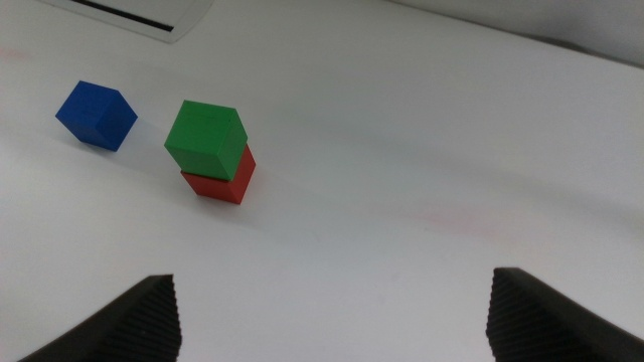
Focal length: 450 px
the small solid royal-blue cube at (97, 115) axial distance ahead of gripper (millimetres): 361
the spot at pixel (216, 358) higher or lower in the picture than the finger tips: lower
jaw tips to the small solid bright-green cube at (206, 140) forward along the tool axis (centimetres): 28.3
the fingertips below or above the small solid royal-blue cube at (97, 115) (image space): below
